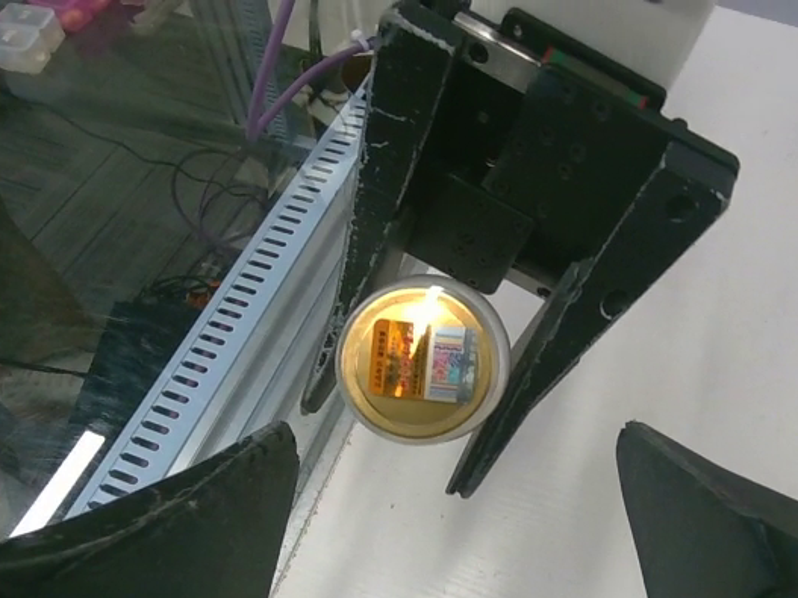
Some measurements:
Question: Determine whether the gripper is lined up with the small round tan vial seen at (x=423, y=348) to a tolerance of 1.1 centimeters. Yes or no?
Answer: No

